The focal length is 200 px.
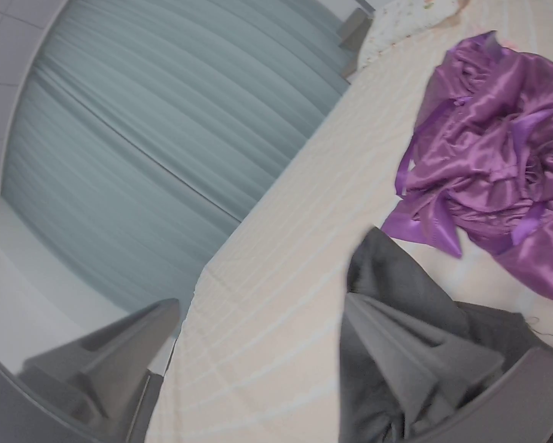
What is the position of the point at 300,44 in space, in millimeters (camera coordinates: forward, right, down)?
(1071, 203, -1231)

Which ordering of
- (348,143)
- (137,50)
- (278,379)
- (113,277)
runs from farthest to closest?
(113,277)
(137,50)
(348,143)
(278,379)

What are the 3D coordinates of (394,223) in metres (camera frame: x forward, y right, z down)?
(0.277, 0.177, 0.006)

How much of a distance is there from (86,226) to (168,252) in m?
0.842

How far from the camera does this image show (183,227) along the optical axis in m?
1.445

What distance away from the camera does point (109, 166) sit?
1.167 m

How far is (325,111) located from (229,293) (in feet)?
4.283

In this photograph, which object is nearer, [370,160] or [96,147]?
[370,160]

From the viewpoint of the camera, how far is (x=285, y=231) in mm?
592

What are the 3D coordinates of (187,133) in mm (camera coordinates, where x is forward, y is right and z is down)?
(1183, -604, -595)

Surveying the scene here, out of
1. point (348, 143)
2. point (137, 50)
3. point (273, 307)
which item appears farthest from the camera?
point (137, 50)

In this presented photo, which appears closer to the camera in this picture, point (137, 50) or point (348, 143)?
point (348, 143)

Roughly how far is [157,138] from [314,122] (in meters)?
1.127

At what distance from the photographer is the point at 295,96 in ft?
3.940

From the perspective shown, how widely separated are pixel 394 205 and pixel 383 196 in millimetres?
37

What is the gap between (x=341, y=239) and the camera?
363 millimetres

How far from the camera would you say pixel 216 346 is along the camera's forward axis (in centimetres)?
47.5

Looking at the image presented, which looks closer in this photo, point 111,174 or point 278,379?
point 278,379

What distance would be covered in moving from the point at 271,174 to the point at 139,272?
1.484 meters

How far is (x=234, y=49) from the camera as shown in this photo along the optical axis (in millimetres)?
1011

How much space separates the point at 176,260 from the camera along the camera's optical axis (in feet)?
5.093

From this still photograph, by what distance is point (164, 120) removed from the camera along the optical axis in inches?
44.05

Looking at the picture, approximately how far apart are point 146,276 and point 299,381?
1.838 meters
